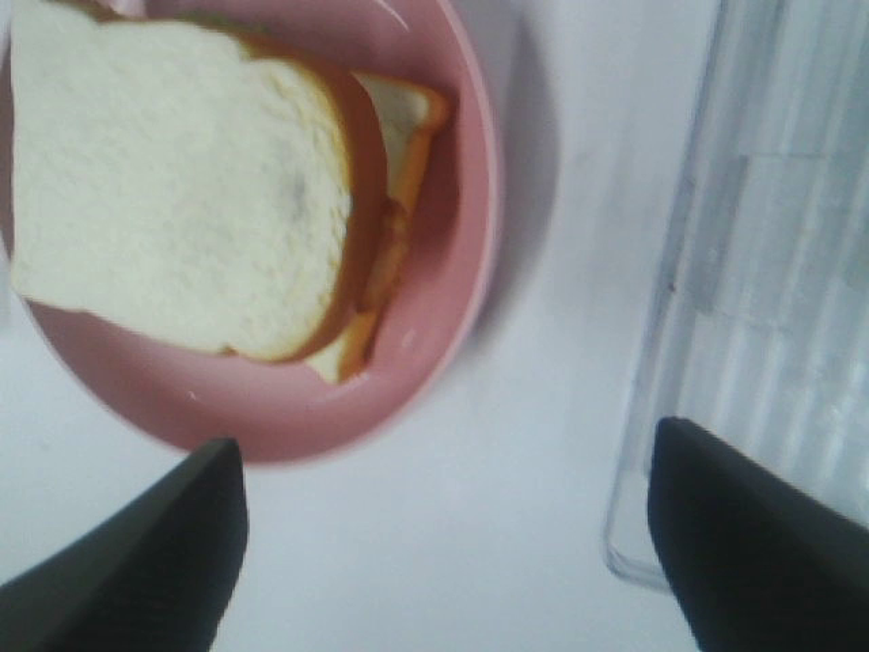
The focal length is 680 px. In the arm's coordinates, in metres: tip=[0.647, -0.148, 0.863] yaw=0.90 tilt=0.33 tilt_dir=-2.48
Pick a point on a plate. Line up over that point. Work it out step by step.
Plate: pixel (185, 397)
Going straight down, the gripper lands at: (541, 295)
Gap right in the picture ≈ -0.141 m
Gap up in the picture ≈ -0.054 m
Picture right, in the arm's axes = (cos(yaw), sin(yaw)) = (cos(0.90), sin(0.90)) = (0.622, 0.783)
Picture up, in the arm's axes = (-sin(yaw), cos(yaw)) = (-0.783, 0.622)
Move = gap right × picture right + gap up × picture up = -0.141 × (0.622, 0.783) + (-0.054) × (-0.783, 0.622) = (-0.045, -0.144) m
Goal = tip + move = (0.647, -0.148) + (-0.045, -0.144) = (0.602, -0.292) m
Distance to move = √((-0.045)² + (-0.144)²) = 0.151 m
Already lined up (within 0.02 m)? 0.151 ≥ 0.02, so no
